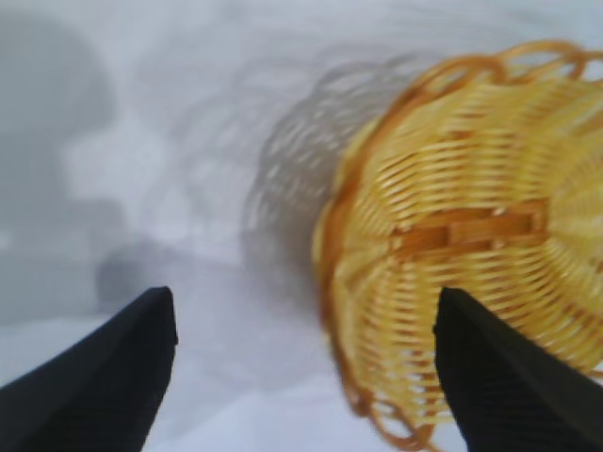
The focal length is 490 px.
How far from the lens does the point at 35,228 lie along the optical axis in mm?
125

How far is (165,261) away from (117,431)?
58mm

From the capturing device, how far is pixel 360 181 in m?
0.157

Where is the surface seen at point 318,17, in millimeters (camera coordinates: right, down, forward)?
(4, -62, 156)

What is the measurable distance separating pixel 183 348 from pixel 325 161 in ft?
0.245

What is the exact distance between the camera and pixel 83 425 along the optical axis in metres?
0.076

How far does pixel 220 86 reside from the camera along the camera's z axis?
0.143 metres

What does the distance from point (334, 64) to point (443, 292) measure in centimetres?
8.3

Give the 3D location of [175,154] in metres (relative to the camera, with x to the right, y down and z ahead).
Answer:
(-0.038, -0.017, 0.140)

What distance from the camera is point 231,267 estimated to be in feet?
0.499

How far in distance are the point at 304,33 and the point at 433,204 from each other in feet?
0.241

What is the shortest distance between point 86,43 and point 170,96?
0.94 inches

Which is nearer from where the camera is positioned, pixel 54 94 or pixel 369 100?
pixel 54 94

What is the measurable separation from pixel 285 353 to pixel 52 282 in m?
0.076

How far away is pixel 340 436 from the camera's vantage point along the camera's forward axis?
0.182 m

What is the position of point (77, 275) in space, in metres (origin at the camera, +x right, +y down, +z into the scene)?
(-0.061, 0.017, 0.131)

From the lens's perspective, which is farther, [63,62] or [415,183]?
[415,183]

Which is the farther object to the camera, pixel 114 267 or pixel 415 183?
pixel 415 183

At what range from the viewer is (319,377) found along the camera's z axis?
0.174 m

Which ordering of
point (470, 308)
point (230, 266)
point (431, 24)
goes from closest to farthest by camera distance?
point (470, 308) → point (230, 266) → point (431, 24)

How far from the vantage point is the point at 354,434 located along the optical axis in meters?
0.185

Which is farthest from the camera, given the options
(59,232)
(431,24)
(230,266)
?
(431,24)

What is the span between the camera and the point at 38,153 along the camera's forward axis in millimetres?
123
